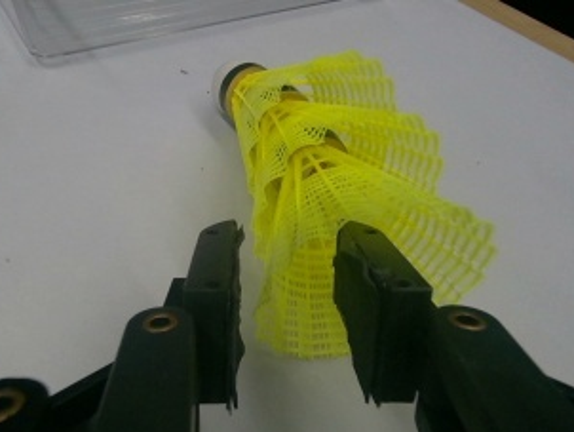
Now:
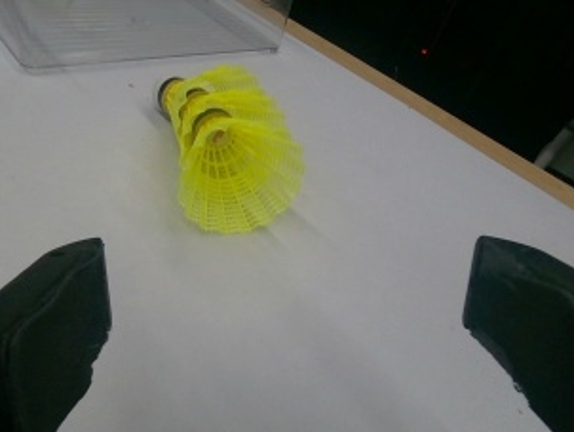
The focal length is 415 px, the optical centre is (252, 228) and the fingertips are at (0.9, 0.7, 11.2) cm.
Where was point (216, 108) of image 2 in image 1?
[322, 130]
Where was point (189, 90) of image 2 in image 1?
[272, 87]
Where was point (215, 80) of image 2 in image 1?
[317, 78]
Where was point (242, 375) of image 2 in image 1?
out of view
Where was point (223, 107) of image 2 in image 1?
[333, 129]
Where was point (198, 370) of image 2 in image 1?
out of view
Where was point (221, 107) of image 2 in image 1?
[330, 129]
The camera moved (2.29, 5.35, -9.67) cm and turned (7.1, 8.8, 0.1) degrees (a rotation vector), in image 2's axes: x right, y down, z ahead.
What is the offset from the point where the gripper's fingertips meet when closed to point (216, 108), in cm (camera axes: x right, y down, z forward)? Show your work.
Match in image 1: (322, 130)
Lens distortion: small
Without the rotation = (322, 130) rotated by (-7.1, -8.8, -0.1) degrees = (257, 184)
Shift in y = 184 − 108 = 76 px
Pixels from centre = 184 − 228 = -44 px
Depth = (focal length × move down − pixels from centre × move ahead) ÷ shift = (415 × 5.35 − (-44) × (-9.67)) ÷ 76 = (2220.25 − 425.48) ÷ 76 = 1794.77 ÷ 76 = 23.6 cm
Right of the camera = (x − centre x) × depth ÷ focal length = (216 − 252) × 23.6 ÷ 415 = -2.0 cm
Down from the camera = (y − centre y) × depth ÷ focal length = (108 − 228) × 23.6 ÷ 415 = -6.8 cm
From the fingertips = (right, down, depth) − fingertips = (-2.0, -6.8, 23.6) − (0.9, 0.7, 11.2) = (-2.9, -7.5, 12.4) cm
If I closed now, would that point be between the fingertips? no
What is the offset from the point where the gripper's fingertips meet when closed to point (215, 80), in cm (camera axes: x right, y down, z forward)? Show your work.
Match in image 1: (317, 78)
Lens distortion: small
Without the rotation = (317, 78) rotated by (-7.1, -8.8, -0.1) degrees = (251, 135)
Shift in y = 135 − 80 = 55 px
Pixels from centre = 135 − 228 = -93 px
Depth = (focal length × move down − pixels from centre × move ahead) ÷ shift = (415 × 5.35 − (-93) × (-9.67)) ÷ 55 = (2220.25 − 899.31) ÷ 55 = 1320.94 ÷ 55 = 24.0 cm
Right of the camera = (x − centre x) × depth ÷ focal length = (215 − 252) × 24.0 ÷ 415 = -2.1 cm
Down from the camera = (y − centre y) × depth ÷ focal length = (80 − 228) × 24.0 ÷ 415 = -8.6 cm
From the fingertips = (right, down, depth) − fingertips = (-2.1, -8.6, 24.0) − (0.9, 0.7, 11.2) = (-3.0, -9.3, 12.8) cm
If I closed now, would that point be between the fingertips? no
